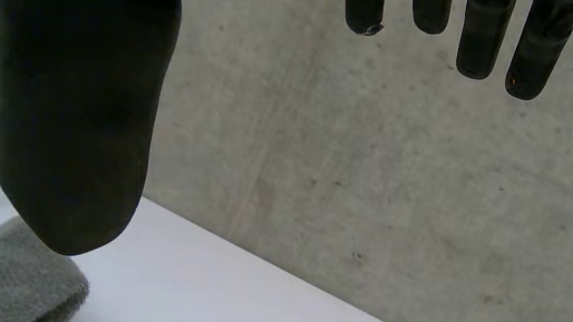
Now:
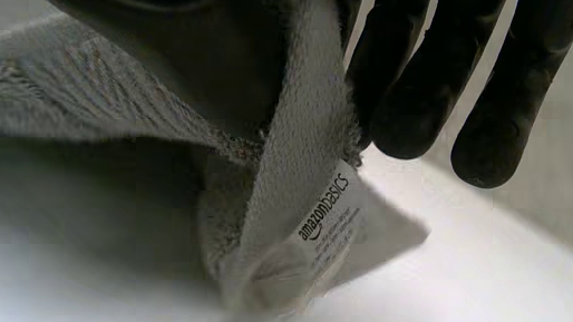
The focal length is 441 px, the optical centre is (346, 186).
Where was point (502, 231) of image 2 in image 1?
out of view
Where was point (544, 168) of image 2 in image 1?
[455, 298]
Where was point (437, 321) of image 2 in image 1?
out of view
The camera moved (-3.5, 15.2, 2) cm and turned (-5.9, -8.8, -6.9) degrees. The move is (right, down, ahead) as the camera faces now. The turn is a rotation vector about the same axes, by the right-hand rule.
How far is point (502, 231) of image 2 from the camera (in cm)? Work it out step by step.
In image 1: out of view, so can't triangulate
Estimated depth ≈ 56.8 cm
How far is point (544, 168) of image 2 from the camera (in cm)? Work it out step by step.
In image 1: (455, 298)
Lens distortion: small
Without the rotation = (455, 298) rotated by (5.9, 8.8, 6.9) degrees = (515, 272)
Disparity in y = 272 − 168 = 104 px
Pixels from centre = 272 − 186 = 86 px
Depth = (focal length × move down − pixels from centre × move ahead) / disparity = (441 × 15.2 − 86 × 2) / 104 = (6703.2 − 172) / 104 = 6531.2 / 104 = 62.8 cm
